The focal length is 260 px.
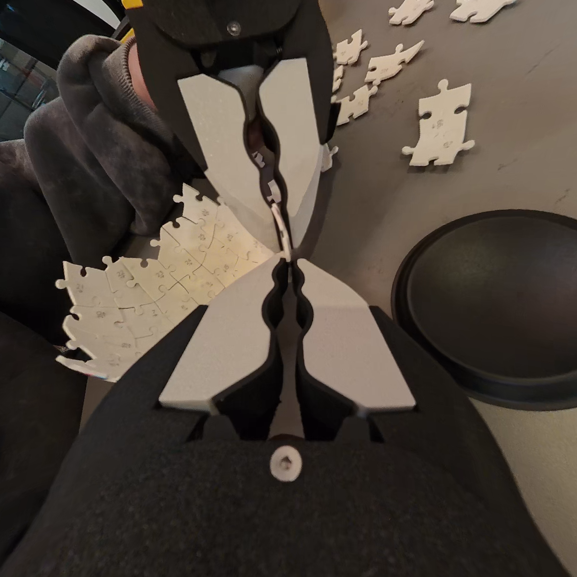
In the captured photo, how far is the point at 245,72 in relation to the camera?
0.445 feet

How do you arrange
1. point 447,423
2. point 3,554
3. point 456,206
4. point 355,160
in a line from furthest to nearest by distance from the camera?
point 3,554, point 355,160, point 456,206, point 447,423

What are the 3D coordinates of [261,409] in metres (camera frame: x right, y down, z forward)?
(-0.008, 0.035, 0.076)

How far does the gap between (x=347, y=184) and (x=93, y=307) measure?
18.8 cm

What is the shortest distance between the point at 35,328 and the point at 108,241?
175mm

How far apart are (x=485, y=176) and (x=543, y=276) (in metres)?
0.066

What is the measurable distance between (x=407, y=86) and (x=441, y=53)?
0.093 ft

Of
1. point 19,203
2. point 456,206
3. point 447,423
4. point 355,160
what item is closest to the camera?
point 447,423

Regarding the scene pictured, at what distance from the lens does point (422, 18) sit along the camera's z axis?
0.652ft

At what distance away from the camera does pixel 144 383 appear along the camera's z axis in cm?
6.8

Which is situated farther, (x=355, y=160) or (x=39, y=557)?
(x=355, y=160)

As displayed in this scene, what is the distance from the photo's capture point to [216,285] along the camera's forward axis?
0.642 feet

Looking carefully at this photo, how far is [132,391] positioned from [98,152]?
249 mm

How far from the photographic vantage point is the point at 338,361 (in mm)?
75

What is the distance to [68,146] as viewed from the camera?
0.256m

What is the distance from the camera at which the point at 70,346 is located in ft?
0.489

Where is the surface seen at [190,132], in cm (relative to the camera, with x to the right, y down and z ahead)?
(-4.7, -7.5, 12.4)

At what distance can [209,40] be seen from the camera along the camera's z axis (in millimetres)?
115

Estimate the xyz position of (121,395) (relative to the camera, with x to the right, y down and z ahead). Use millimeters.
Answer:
(-41, 26, 65)

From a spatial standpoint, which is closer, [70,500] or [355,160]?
[70,500]

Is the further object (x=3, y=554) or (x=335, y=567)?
(x=3, y=554)

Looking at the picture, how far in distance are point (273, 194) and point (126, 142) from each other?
5.19 inches

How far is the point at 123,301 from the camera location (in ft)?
0.582
